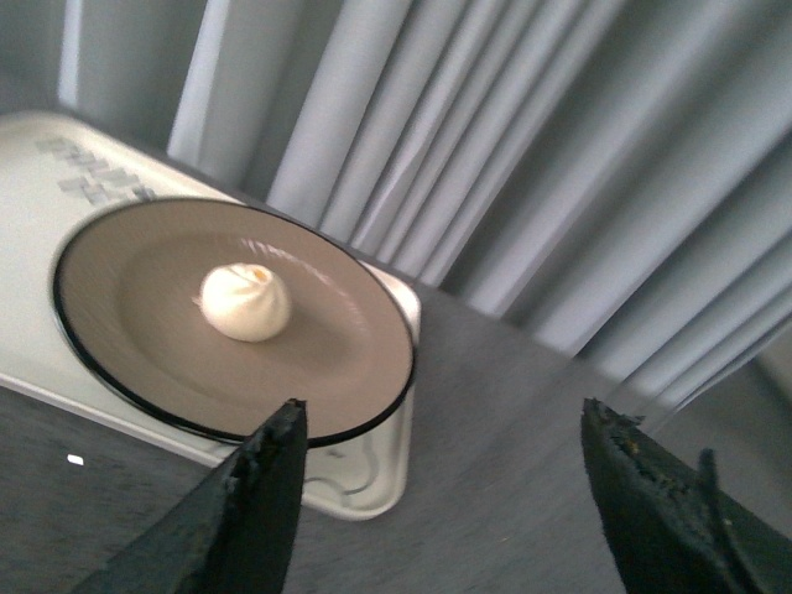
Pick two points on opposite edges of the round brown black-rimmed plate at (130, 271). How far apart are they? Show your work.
Physical size ≈ 21.9 cm
Edges: (57, 264), (408, 381)
Size in the image = sqrt((408 - 57)^2 + (381 - 264)^2) = 370 px
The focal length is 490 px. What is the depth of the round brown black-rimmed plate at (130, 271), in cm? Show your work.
Distance from the camera = focal length * physical size / size in the image = 490 * 21.9 / 370 = 29.0 cm
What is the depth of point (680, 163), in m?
0.476
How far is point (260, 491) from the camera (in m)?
0.072
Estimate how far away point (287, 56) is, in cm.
47.2
